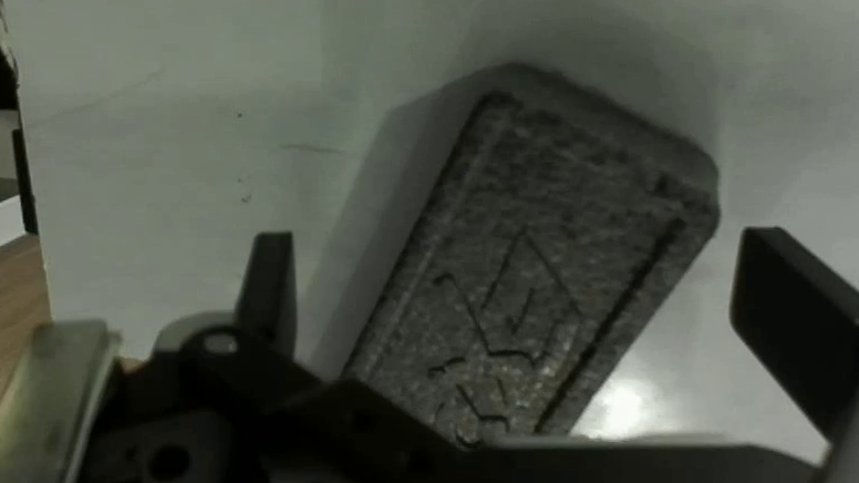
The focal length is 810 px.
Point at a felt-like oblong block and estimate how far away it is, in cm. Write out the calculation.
Location: (534, 254)
Endpoints: (419, 215), (643, 327)
Size in pixels = √((643 − 419)² + (327 − 215)²) = 250 px
Actual size ≈ 5.0 cm
Distance = focal length × actual size ÷ size in pixels = 810 × 5.0 ÷ 250 = 16.2 cm
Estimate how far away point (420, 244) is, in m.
0.175
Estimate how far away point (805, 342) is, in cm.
13.6
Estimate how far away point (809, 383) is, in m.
0.134
